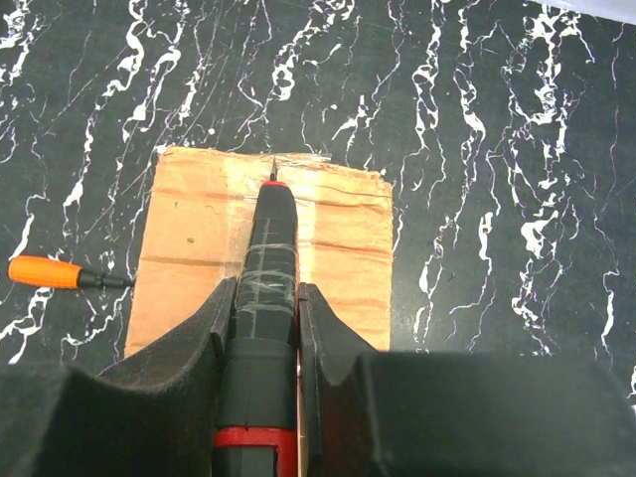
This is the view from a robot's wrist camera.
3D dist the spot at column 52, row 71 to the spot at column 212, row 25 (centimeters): 18
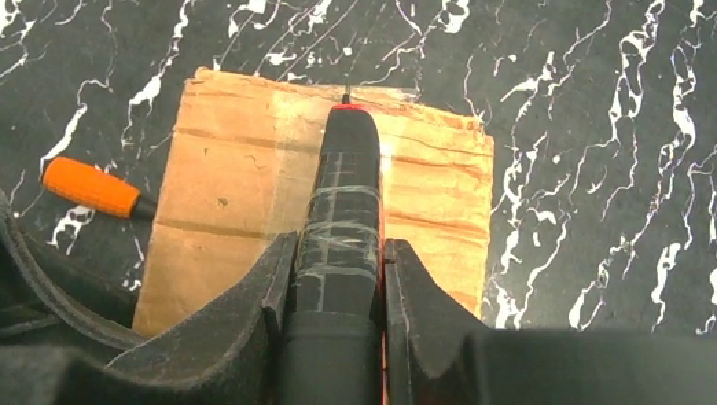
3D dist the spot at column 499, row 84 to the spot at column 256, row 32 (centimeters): 20
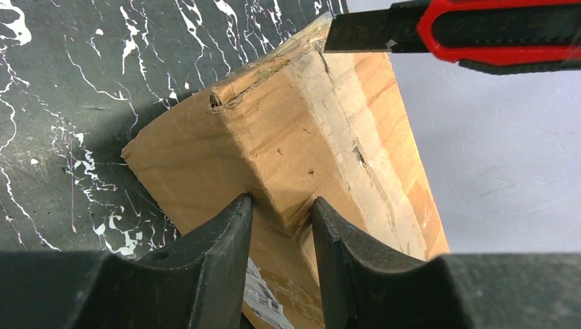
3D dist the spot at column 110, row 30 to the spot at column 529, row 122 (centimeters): 62
